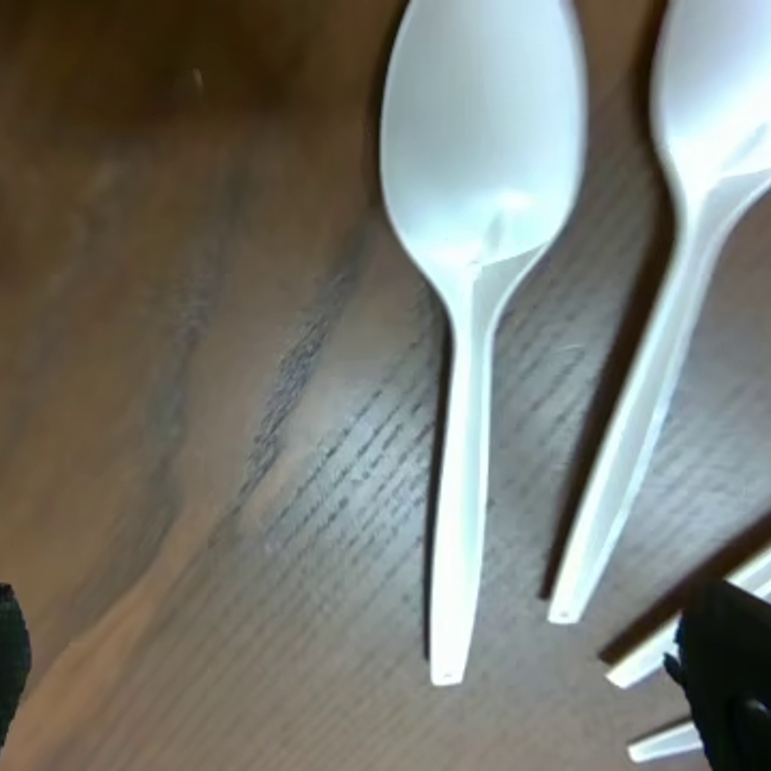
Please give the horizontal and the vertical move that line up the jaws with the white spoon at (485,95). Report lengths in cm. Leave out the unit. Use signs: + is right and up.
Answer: (2.5, 6.7)
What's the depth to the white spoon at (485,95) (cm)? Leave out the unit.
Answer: 12.0
